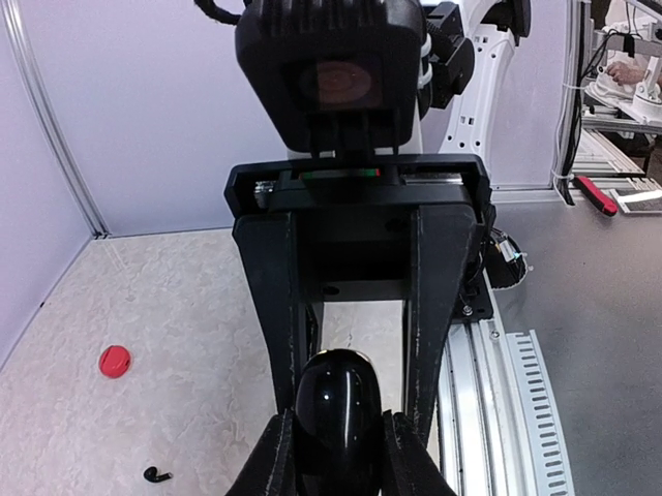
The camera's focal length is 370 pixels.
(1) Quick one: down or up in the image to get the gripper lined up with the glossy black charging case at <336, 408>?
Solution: up
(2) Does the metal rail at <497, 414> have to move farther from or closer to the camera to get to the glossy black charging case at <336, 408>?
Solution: closer
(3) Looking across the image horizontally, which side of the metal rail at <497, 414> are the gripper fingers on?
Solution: left
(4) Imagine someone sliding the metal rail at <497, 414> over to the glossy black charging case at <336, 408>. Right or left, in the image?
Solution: left
